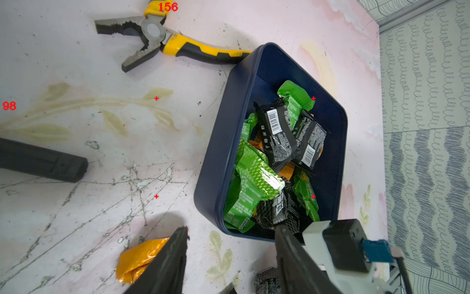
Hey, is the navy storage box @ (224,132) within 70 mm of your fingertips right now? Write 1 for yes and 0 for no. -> 0
